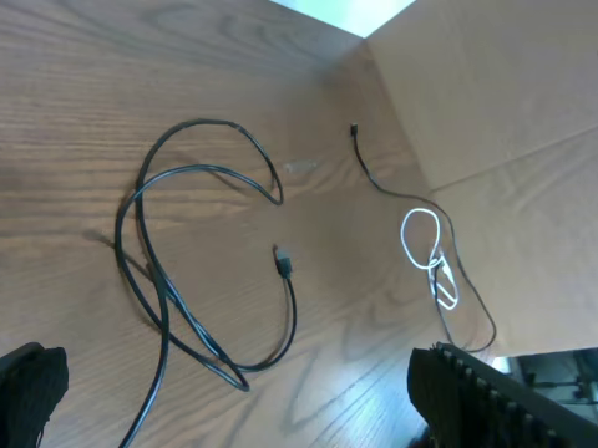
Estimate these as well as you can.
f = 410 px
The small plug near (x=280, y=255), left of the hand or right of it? Right
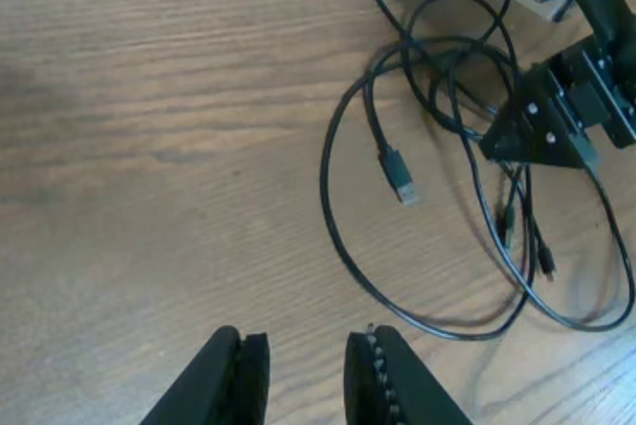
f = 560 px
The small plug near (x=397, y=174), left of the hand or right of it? Right
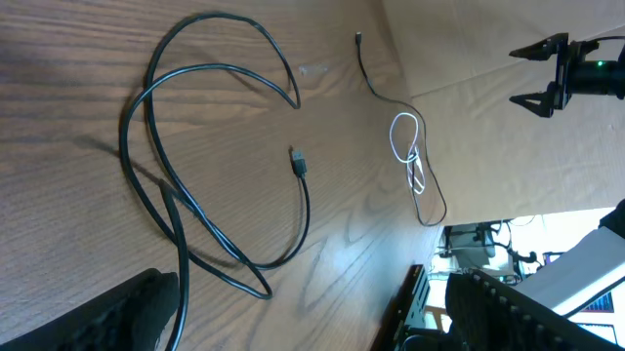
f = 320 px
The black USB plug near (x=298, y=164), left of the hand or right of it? Left
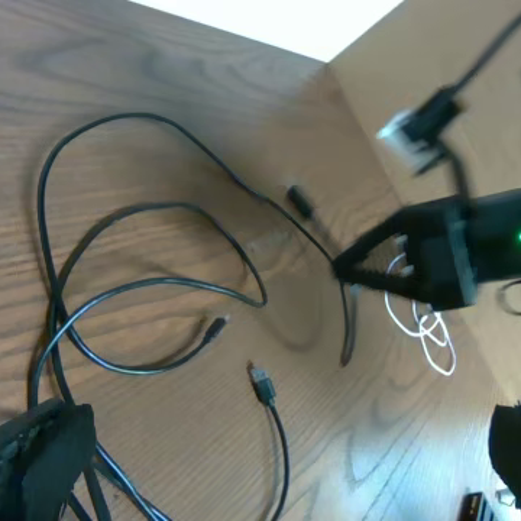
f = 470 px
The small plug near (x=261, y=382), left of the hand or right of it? Left
